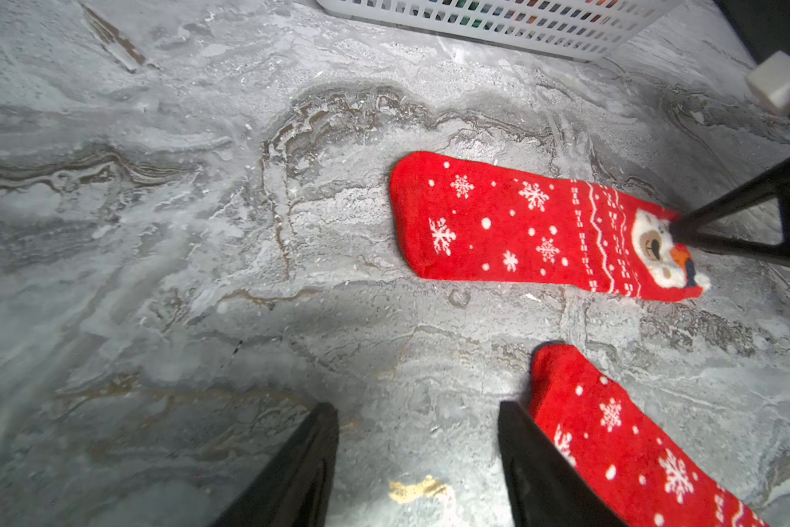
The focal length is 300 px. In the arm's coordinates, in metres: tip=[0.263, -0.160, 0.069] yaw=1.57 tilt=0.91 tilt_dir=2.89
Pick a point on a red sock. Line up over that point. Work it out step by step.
Red sock: at (489, 223)
Spot straight below the gripper: (383, 409)
Error right in the image: about 0.065 m
Error up in the image: about 0.104 m
Image right, in the arm's axes = (cos(yaw), sin(yaw)) = (cos(1.57), sin(1.57)) = (0.001, 1.000)
Image up, in the arm's axes = (-sin(yaw), cos(yaw)) = (-1.000, 0.001)
Move = error right * image right + error up * image up = 0.065 * (0.001, 1.000) + 0.104 * (-1.000, 0.001) = (-0.104, 0.065) m
New position = tip + move = (0.263, -0.160) + (-0.104, 0.065) = (0.159, -0.095) m
Distance to move = sqrt((-0.104)^2 + 0.065^2) = 0.123 m
Already lined up (within 0.02 m)? 0.123 >= 0.02, so no
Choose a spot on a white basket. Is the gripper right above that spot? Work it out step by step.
White basket: at (572, 28)
Spot straight below the gripper: (383, 409)
Error right in the image: about 0.139 m
Error up in the image: about 0.270 m
Image right, in the arm's axes = (cos(yaw), sin(yaw)) = (cos(1.57), sin(1.57)) = (0.001, 1.000)
Image up, in the arm's axes = (-sin(yaw), cos(yaw)) = (-1.000, 0.001)
Move = error right * image right + error up * image up = 0.139 * (0.001, 1.000) + 0.270 * (-1.000, 0.001) = (-0.270, 0.139) m
New position = tip + move = (0.263, -0.160) + (-0.270, 0.139) = (-0.007, -0.021) m
Distance to move = sqrt((-0.270)^2 + 0.139^2) = 0.304 m
Lined up (within 0.02 m)? 0.304 >= 0.02, so no
